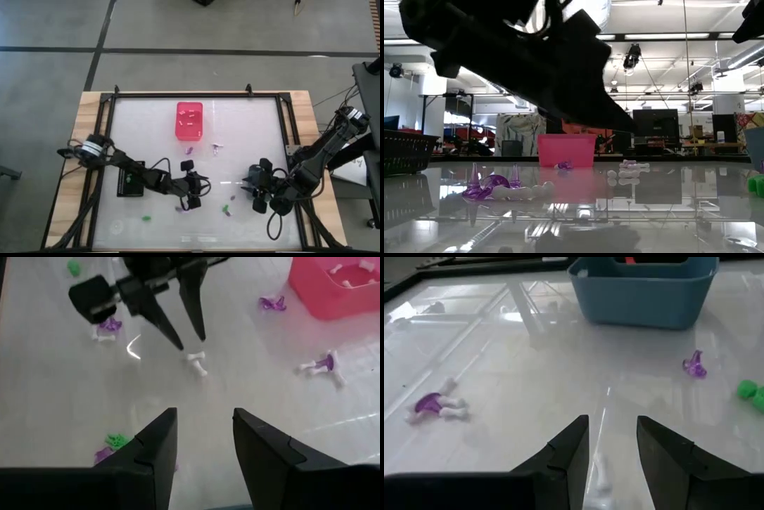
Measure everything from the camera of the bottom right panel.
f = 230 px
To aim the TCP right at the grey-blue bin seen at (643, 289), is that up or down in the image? Move the hand up.
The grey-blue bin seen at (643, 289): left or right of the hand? Looks like right.
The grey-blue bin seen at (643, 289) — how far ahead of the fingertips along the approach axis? 144 mm along the approach axis.
